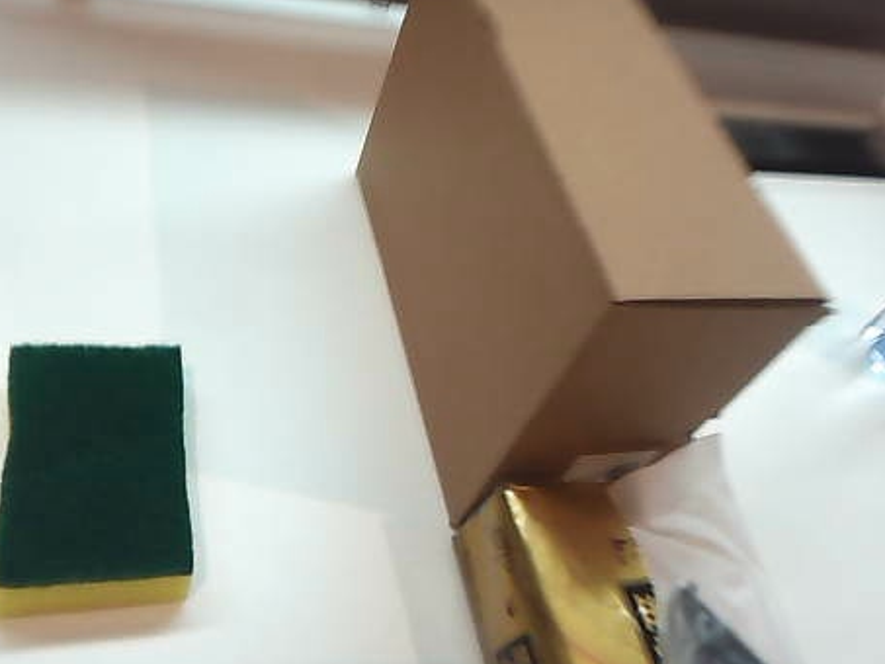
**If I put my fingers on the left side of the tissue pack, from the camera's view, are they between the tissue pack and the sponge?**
yes

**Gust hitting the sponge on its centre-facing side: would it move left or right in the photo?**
left

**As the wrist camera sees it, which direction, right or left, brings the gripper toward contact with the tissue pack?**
right

